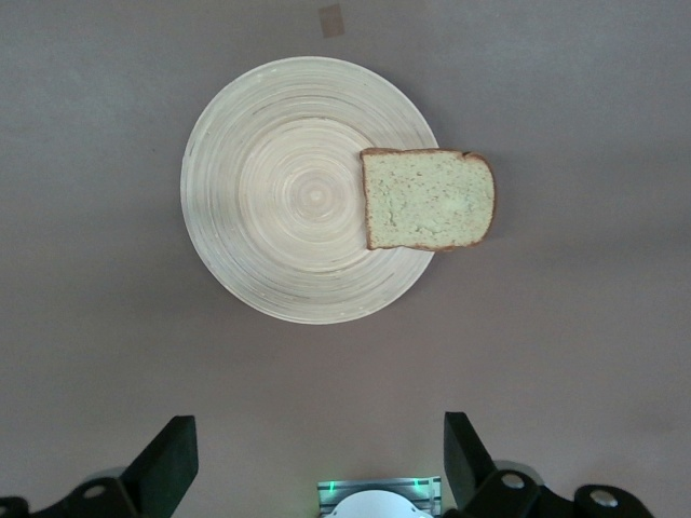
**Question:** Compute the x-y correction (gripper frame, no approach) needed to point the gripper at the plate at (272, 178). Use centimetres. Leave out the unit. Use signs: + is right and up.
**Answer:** [-8.0, 13.3]

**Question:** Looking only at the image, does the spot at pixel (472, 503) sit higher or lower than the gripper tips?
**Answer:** lower

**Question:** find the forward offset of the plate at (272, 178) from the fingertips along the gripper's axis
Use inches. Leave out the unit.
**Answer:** 13.5

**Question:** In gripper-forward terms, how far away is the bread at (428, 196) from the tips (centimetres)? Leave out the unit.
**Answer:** 30.7

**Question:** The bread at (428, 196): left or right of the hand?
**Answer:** right

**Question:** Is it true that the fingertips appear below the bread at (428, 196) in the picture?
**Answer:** yes

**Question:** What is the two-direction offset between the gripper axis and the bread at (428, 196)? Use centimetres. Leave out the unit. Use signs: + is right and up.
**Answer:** [9.7, 10.9]

